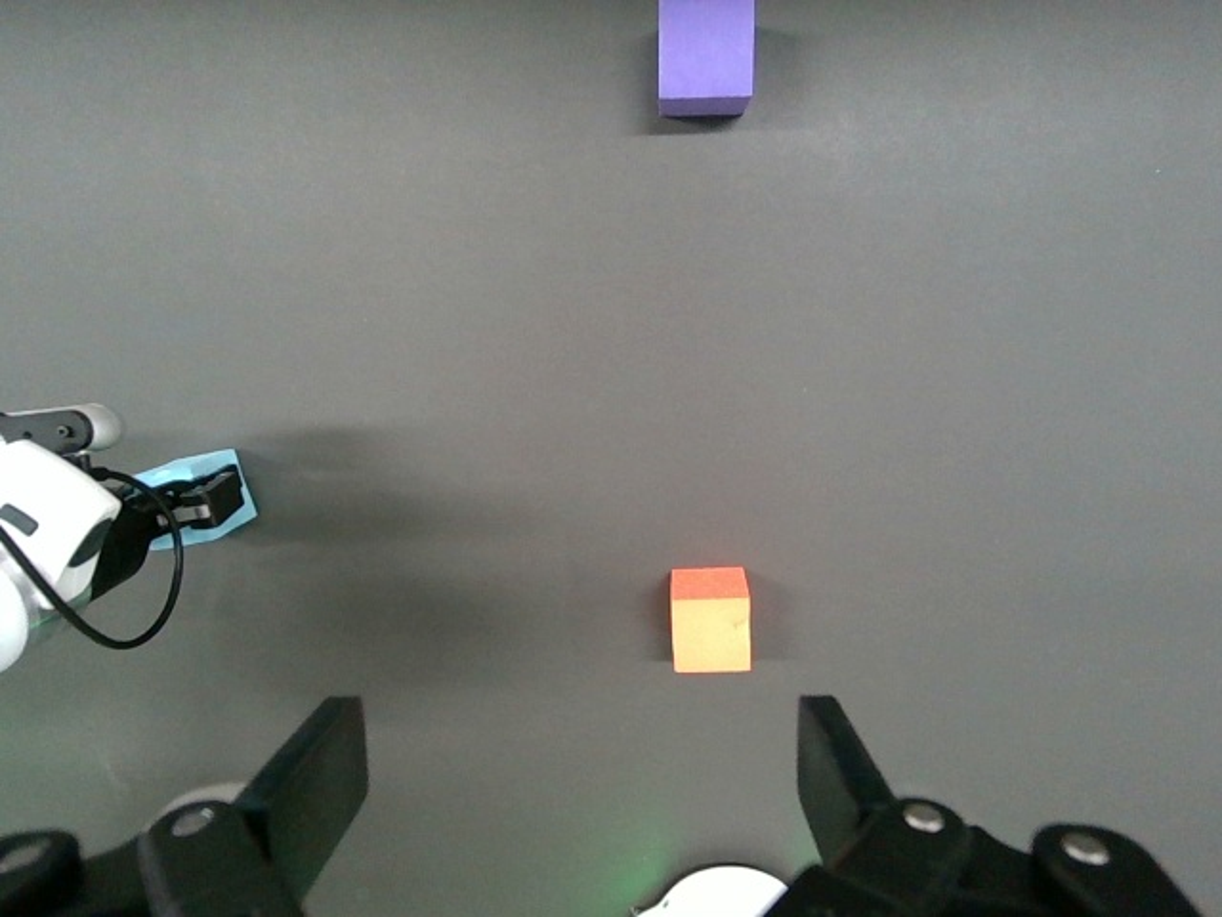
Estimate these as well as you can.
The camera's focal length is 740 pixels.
> How wide is the orange block @ (711, 619), for grasping purposes? Report lengths in centimetres.
6.1 centimeters
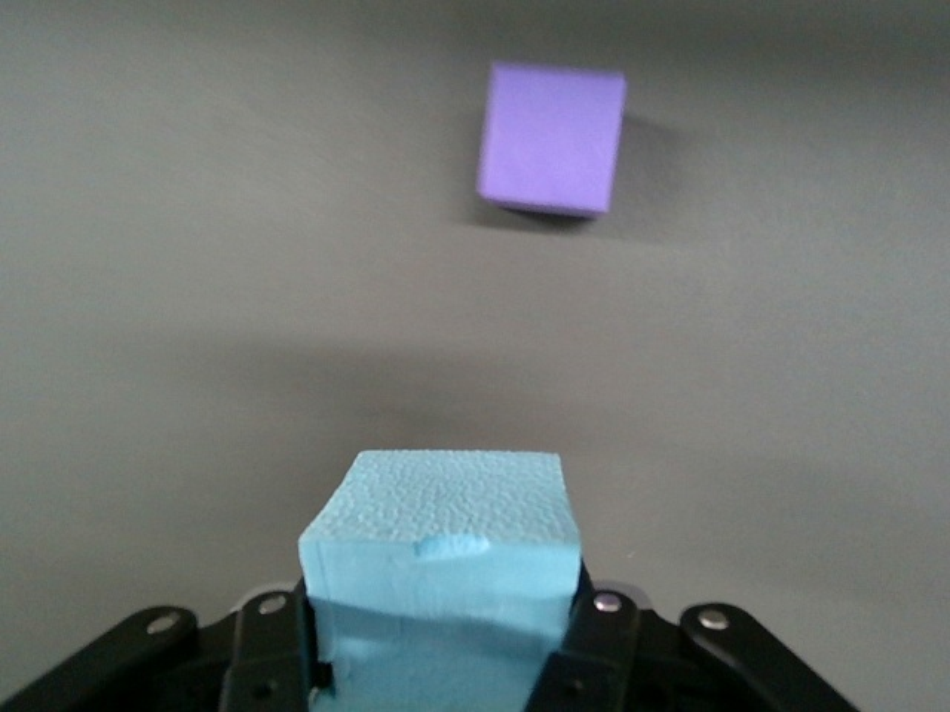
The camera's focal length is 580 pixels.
> How wide is the purple block @ (549, 135), for grasping purposes? Report lengths in centimetres.
6.4 centimeters
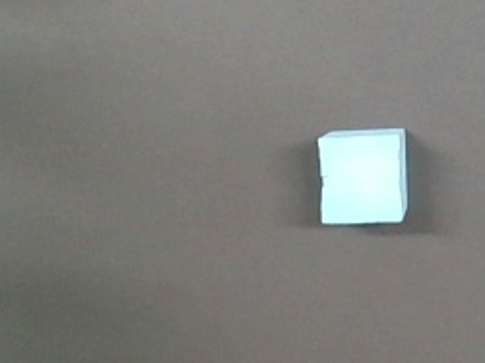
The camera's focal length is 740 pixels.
> How wide is the blue block @ (366, 178), for grasping purposes? Report lengths in centimetres.
6.5 centimeters
